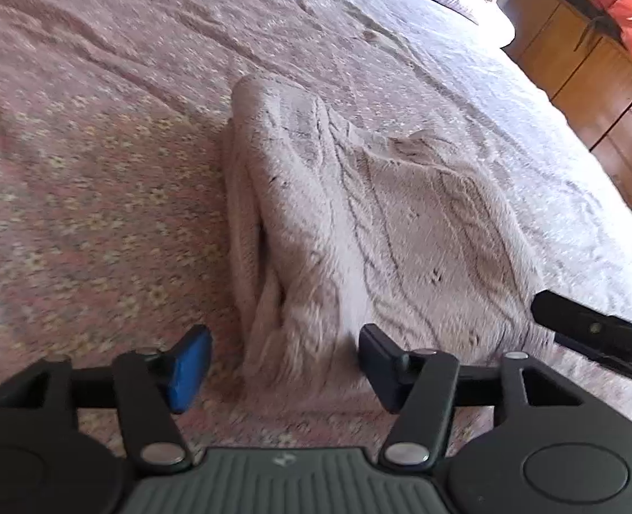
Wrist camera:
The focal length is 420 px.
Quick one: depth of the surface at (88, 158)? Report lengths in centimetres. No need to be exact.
Maybe 23 centimetres.

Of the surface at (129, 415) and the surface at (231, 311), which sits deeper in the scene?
The surface at (231, 311) is the farther one.

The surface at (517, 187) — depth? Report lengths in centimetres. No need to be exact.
That's 50 centimetres.

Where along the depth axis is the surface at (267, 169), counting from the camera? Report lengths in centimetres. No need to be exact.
About 19 centimetres from the camera.

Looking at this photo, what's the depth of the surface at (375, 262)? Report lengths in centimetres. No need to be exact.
Its depth is about 22 centimetres.

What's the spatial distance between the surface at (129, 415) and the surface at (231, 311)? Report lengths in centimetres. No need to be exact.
They're about 15 centimetres apart.

